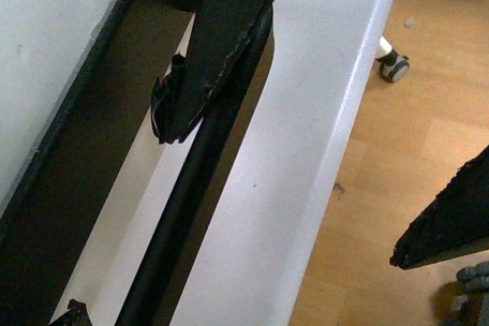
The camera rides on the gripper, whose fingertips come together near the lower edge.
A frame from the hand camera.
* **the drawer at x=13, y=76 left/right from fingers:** 2 inches to the left
